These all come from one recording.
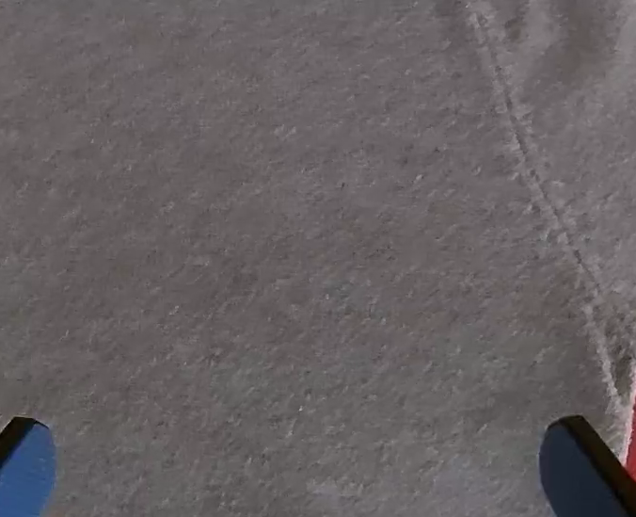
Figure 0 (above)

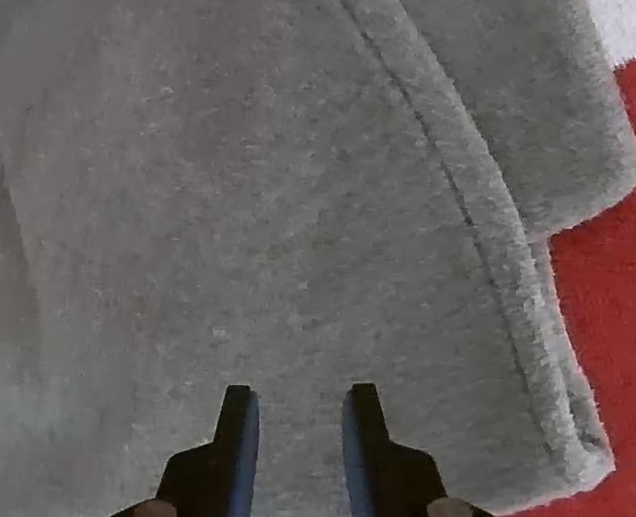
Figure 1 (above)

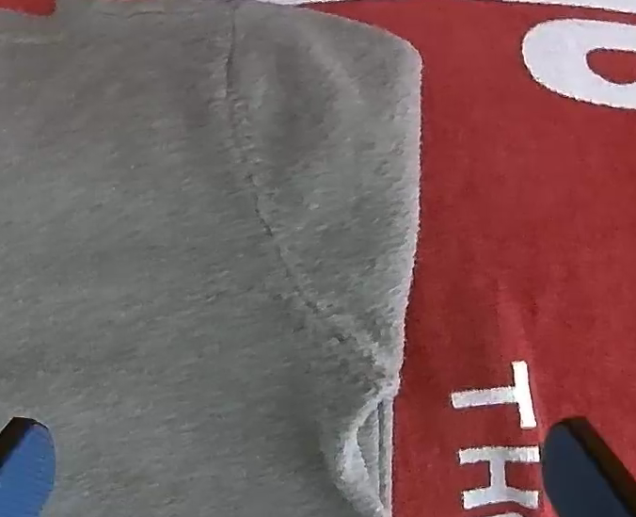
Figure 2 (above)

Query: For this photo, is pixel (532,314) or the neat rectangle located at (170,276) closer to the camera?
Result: the neat rectangle located at (170,276)
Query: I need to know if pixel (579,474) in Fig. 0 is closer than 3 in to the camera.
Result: nope
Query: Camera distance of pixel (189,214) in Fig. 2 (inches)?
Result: 8.8 in
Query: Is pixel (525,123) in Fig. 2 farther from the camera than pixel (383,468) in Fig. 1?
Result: yep
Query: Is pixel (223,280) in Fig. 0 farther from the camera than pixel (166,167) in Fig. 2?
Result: nope
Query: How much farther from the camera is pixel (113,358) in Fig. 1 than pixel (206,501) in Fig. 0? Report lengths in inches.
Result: 1.3 in
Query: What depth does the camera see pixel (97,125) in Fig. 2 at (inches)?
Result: 9.2 in
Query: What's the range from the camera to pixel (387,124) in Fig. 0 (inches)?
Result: 6.9 in
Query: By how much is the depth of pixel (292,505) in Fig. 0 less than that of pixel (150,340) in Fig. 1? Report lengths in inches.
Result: 1.1 in
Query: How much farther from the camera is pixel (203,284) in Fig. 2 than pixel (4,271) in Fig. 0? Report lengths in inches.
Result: 2.0 in
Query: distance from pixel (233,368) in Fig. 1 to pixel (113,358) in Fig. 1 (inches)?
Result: 2.0 in
